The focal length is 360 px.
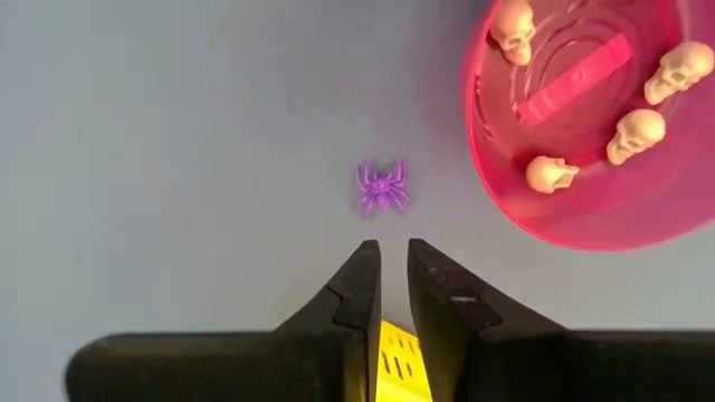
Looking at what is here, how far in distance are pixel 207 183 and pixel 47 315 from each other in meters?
0.13

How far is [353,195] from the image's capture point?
0.568 feet

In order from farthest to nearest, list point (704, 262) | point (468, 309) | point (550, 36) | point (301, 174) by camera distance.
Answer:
point (704, 262)
point (301, 174)
point (550, 36)
point (468, 309)

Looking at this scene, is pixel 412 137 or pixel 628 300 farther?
pixel 628 300

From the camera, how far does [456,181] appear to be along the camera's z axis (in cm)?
17.1

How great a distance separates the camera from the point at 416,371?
162 mm

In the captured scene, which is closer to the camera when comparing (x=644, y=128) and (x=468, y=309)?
(x=468, y=309)

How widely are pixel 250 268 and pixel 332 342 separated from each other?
16.4cm

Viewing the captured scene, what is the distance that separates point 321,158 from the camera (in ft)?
0.54

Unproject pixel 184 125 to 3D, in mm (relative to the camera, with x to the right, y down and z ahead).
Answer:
(-75, -33, 159)

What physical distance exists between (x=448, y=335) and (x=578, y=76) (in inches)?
5.02

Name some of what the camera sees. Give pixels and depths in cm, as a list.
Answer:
- pink bowl (581,212): 15.0 cm

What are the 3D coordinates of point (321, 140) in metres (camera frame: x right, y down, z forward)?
(-0.015, -0.027, 0.162)

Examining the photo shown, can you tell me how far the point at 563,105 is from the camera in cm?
14.8

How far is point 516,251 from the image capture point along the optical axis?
18.6 centimetres

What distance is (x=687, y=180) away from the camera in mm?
142

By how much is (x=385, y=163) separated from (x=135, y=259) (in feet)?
0.45

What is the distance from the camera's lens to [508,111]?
14.8cm
